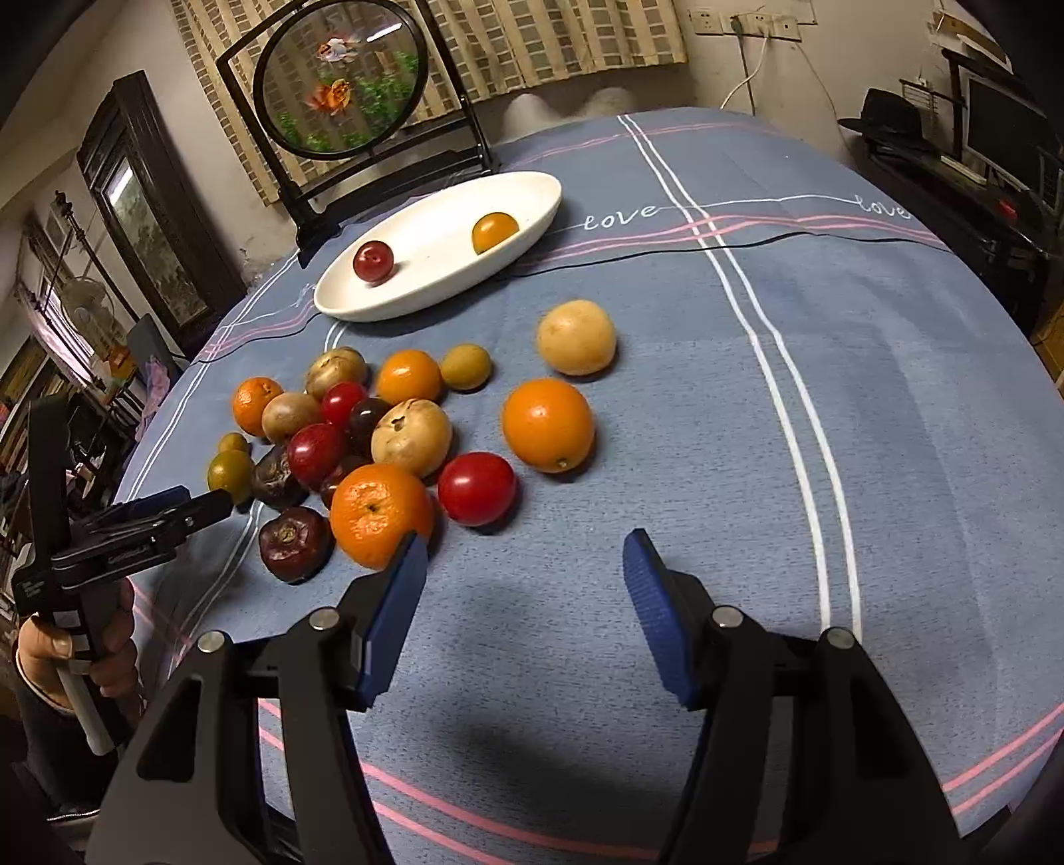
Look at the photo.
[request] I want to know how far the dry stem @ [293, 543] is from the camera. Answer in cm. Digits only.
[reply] 17.5
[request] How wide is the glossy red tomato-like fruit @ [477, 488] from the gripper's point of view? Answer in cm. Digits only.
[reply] 3.3
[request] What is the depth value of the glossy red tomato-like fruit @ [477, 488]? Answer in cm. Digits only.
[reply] 15.5
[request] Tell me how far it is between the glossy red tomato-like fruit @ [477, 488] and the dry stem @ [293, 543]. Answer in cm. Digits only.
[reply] 10.5
